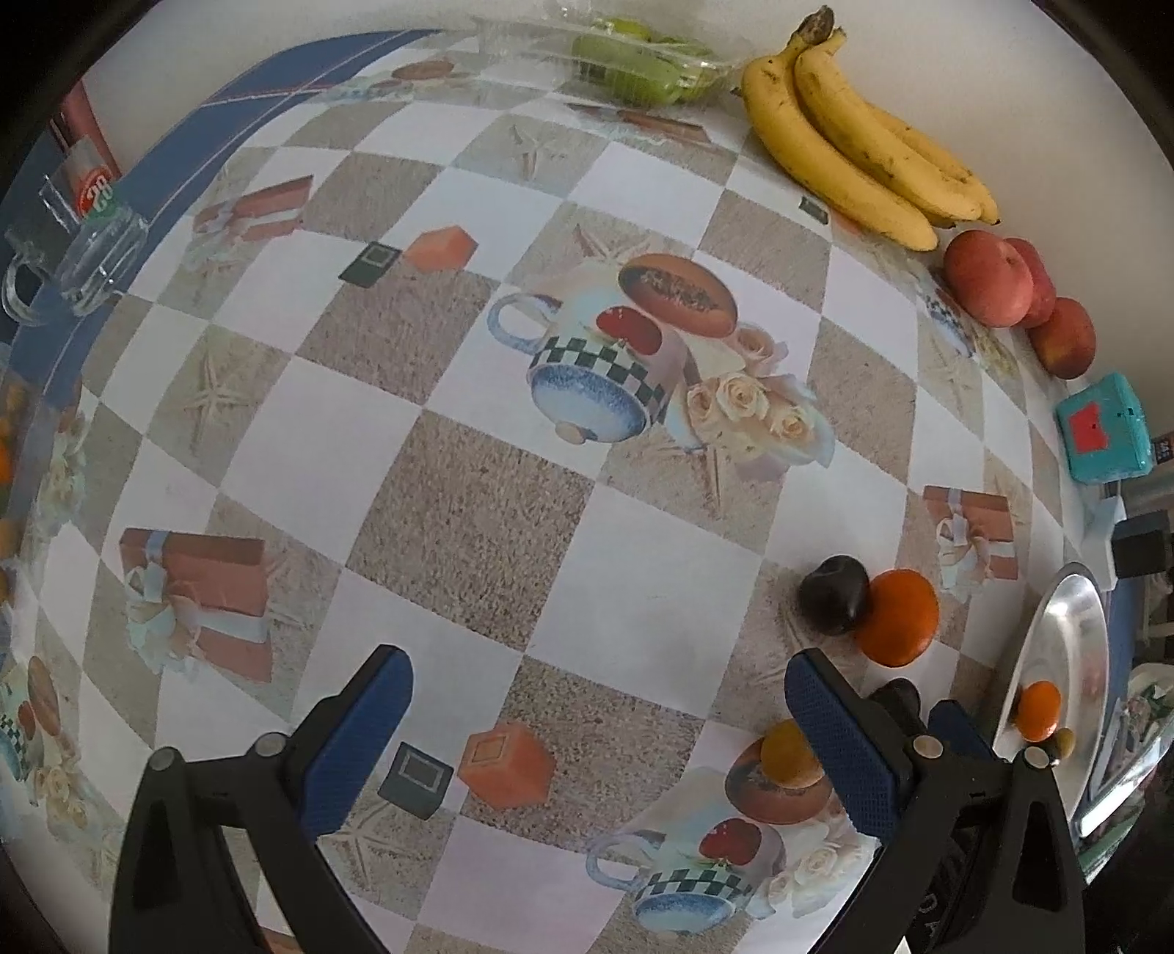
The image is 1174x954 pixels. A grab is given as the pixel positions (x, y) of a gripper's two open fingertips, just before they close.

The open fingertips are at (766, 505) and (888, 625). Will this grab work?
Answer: No

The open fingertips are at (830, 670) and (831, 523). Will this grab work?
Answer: Yes

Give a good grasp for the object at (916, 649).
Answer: [[822, 710], [869, 512]]

